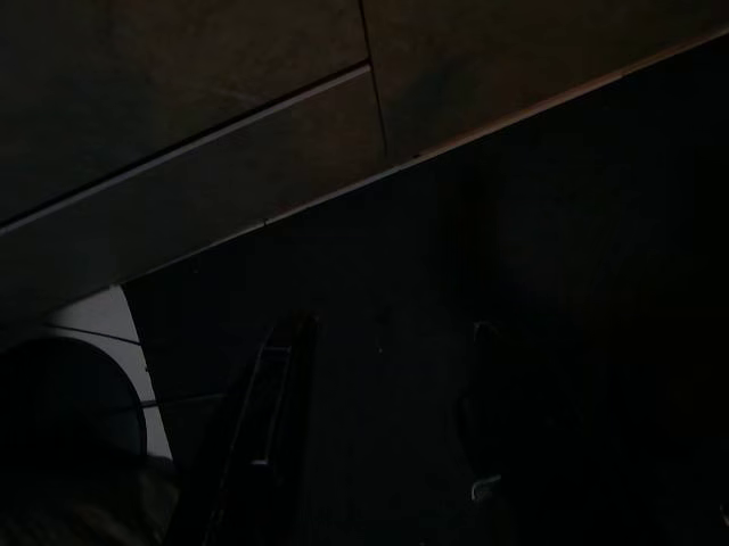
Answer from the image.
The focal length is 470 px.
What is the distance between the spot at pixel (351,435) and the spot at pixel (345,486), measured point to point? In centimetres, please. 8
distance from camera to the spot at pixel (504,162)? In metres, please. 0.70
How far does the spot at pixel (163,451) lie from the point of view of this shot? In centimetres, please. 73
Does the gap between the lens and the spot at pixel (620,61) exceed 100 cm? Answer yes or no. no
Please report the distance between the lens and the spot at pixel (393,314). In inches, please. 28
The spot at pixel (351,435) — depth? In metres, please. 0.69
